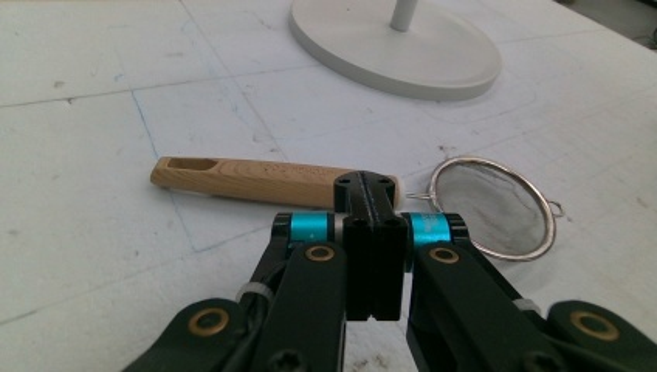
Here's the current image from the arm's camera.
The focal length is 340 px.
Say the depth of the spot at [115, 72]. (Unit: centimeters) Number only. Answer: 21.9
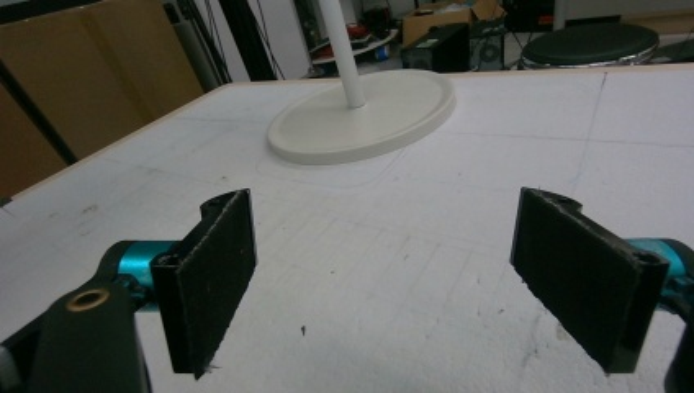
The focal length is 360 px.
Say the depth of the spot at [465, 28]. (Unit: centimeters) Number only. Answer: 179.2
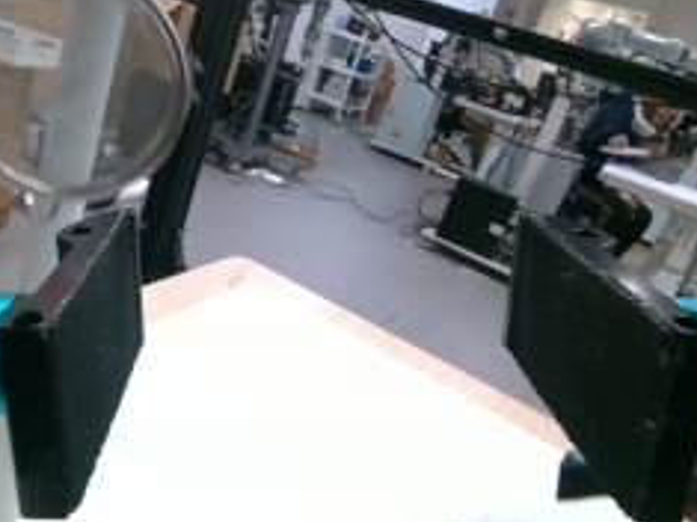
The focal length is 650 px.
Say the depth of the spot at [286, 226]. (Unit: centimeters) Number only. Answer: 298.2
